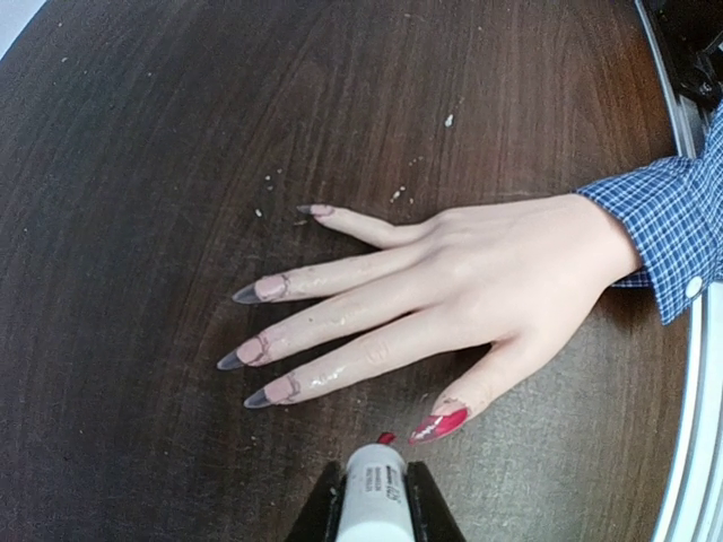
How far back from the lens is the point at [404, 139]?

21.0 centimeters.

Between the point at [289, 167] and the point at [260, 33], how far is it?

12.8 centimeters.

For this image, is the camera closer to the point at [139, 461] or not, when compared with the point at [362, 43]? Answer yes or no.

Yes.

